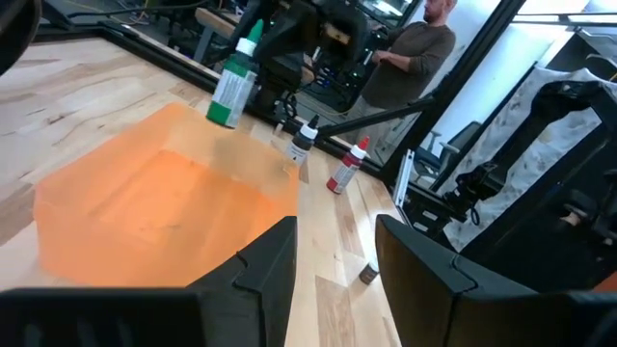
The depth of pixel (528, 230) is 215.8 centimeters.
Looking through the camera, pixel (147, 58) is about 68.9 centimeters away.
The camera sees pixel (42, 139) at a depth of 33.7 centimeters.
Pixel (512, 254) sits 221.3 centimeters from the camera.
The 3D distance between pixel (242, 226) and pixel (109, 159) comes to 16.4 centimeters.
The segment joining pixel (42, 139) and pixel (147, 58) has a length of 42.3 centimeters.
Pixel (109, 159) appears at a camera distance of 28.9 centimeters.
